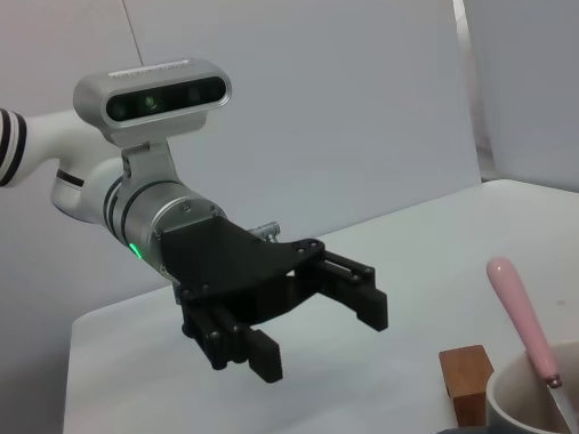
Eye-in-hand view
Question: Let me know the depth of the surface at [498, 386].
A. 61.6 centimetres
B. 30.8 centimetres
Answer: B

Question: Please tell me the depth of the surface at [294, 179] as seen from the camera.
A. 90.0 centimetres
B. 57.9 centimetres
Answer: A

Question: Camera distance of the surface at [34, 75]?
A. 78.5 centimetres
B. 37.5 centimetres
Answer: A

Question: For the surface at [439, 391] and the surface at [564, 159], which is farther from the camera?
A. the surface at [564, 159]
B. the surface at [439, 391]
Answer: A

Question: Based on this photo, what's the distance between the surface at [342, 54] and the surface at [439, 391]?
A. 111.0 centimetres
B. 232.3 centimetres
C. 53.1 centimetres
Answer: C

